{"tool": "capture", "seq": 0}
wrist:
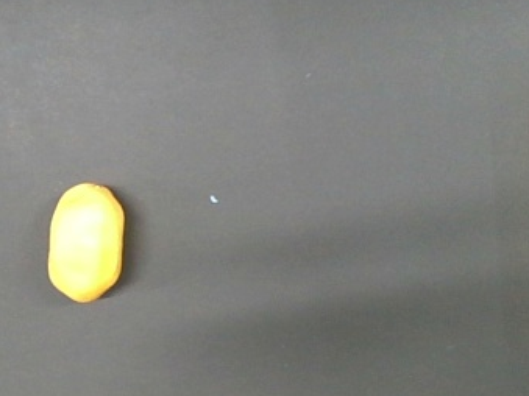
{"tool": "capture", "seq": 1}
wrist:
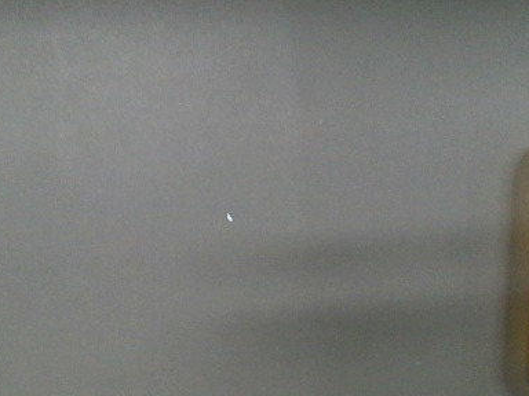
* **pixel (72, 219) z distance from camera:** 0.497m.
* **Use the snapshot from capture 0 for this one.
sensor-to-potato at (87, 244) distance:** 0.443m.
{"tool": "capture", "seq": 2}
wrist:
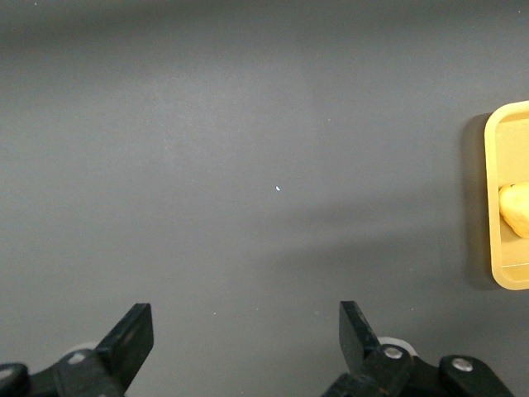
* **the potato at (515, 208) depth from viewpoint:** 0.431m.
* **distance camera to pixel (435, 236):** 0.478m.
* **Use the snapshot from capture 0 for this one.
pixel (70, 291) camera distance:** 0.454m.
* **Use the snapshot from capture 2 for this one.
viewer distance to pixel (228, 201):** 0.474m.
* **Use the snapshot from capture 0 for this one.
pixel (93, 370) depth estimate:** 0.497m.
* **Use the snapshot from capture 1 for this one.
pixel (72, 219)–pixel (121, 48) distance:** 0.164m.
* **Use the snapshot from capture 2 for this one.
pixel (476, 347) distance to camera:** 0.505m.
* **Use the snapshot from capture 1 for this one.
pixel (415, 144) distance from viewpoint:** 0.508m.
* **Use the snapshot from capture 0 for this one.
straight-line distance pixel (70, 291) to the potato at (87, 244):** 0.043m.
